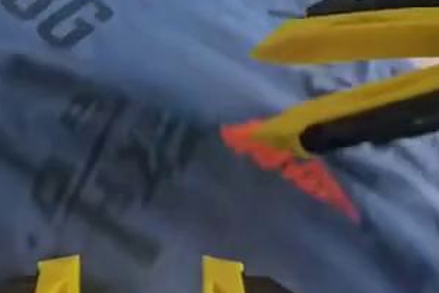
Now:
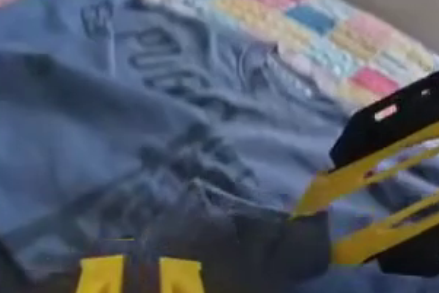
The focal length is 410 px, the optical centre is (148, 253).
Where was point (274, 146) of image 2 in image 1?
[422, 201]
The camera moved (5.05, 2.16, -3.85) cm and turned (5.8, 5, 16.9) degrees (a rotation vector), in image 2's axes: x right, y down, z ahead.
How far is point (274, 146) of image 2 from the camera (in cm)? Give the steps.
Same point in image 1: (422, 201)
Lens distortion: too large to triangulate
Estimated depth ~ 28.9 cm
